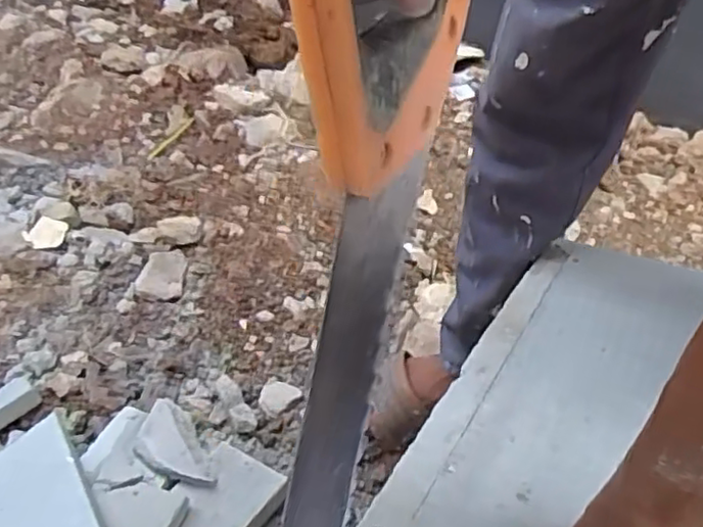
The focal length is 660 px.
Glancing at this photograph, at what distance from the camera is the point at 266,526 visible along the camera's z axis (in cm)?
72.3

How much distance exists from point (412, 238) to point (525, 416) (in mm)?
646

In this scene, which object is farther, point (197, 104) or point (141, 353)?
point (197, 104)

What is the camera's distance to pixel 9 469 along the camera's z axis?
703mm

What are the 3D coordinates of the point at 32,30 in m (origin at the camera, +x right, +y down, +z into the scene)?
(-0.643, -0.473, 1.461)

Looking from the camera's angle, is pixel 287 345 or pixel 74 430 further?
pixel 287 345

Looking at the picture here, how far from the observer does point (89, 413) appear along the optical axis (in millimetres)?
828

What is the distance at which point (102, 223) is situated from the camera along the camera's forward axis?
1.09 meters

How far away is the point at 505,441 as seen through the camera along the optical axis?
45.2cm

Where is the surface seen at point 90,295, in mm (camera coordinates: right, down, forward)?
(-359, 48, 967)

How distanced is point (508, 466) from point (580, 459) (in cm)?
5.0

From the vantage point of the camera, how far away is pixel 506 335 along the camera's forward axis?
1.779ft

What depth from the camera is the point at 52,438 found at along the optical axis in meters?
0.73

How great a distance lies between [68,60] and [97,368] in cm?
77.3

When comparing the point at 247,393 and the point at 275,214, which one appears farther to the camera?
the point at 275,214

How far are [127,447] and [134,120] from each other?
29.18 inches

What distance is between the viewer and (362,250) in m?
0.29

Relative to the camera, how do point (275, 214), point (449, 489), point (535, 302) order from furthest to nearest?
point (275, 214)
point (535, 302)
point (449, 489)

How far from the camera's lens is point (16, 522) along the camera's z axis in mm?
649

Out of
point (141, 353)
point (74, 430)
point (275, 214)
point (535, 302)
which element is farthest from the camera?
point (275, 214)

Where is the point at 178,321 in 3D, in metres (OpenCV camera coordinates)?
(-0.235, 0.082, 0.945)

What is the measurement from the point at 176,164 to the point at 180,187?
5.9cm

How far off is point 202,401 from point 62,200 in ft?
1.47
